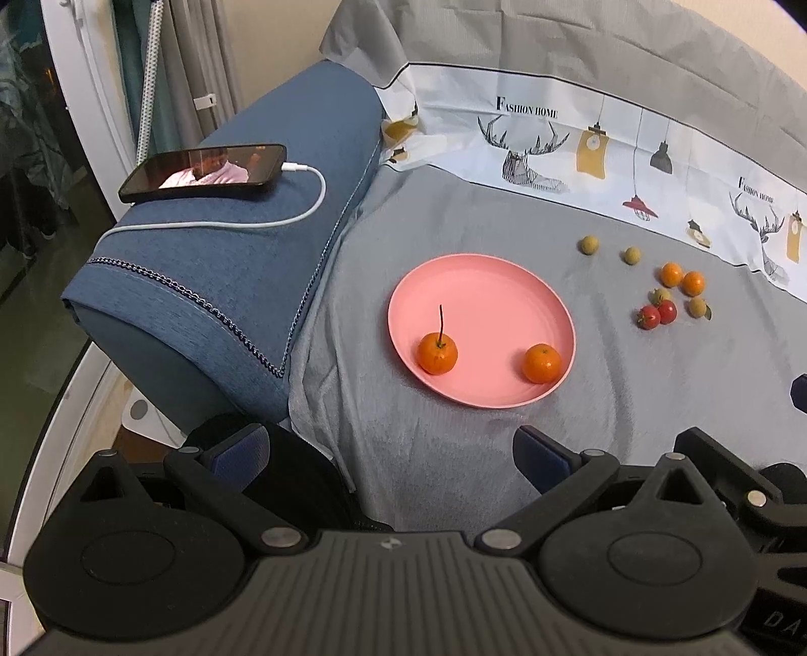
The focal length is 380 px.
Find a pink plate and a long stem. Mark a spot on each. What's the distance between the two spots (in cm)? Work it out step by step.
Pink plate: pixel (484, 281), depth ≈ 43.1 cm
Long stem: pixel (441, 324), depth ≈ 39.3 cm
Offset across the image ≈ 7.6 cm
Depth offset = 43.1 - 39.3 = 3.8 cm
Total distance = √(offset across the image² + depth offset²) = √(7.6² + 3.8²) = 8.5 cm
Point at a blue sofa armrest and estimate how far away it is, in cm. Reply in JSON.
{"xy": [241, 281], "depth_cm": 26.8}
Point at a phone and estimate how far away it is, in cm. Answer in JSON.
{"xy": [200, 170], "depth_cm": 28.9}
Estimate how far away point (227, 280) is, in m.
0.26
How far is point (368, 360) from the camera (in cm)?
36.8
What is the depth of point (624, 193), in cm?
58.7
